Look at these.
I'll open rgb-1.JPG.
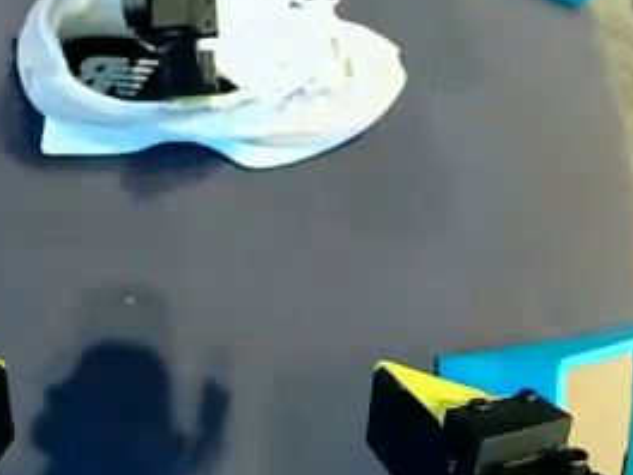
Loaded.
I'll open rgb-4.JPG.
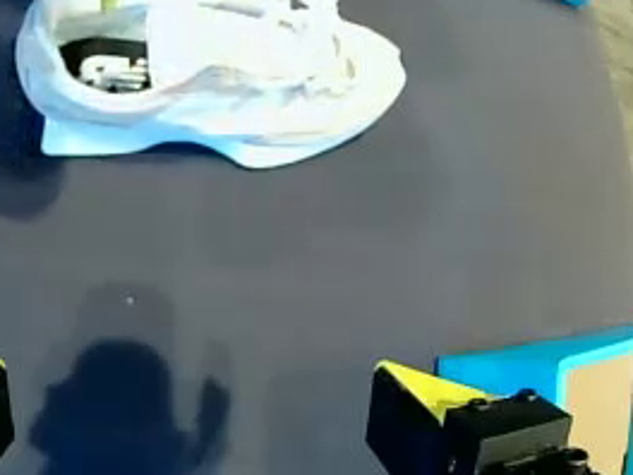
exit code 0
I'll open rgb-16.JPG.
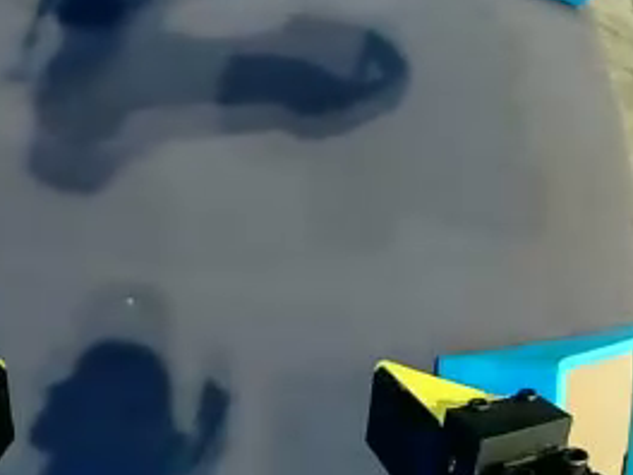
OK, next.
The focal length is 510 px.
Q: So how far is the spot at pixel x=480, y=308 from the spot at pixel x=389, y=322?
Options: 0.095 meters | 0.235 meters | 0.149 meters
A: 0.095 meters
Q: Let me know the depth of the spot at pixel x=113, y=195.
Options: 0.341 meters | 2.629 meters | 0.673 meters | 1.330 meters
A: 0.341 meters
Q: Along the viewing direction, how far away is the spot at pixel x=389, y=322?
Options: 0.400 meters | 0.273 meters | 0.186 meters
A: 0.400 meters
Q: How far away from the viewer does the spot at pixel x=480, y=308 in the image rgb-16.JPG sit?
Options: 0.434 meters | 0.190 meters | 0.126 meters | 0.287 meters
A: 0.434 meters
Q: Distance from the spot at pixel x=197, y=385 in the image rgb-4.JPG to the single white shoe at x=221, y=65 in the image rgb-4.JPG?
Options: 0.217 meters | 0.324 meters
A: 0.217 meters
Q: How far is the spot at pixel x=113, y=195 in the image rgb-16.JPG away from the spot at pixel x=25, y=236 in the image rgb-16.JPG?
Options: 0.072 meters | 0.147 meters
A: 0.072 meters
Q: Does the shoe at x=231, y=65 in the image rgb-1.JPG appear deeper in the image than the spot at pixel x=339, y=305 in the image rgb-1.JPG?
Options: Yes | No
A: No
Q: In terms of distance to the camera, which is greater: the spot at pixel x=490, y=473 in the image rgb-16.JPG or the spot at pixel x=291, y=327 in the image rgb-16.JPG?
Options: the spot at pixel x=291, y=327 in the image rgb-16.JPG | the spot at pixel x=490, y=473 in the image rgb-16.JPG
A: the spot at pixel x=291, y=327 in the image rgb-16.JPG
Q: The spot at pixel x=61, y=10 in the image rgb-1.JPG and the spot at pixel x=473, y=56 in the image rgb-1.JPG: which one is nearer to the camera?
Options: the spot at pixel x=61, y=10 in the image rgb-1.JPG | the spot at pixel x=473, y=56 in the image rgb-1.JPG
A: the spot at pixel x=61, y=10 in the image rgb-1.JPG
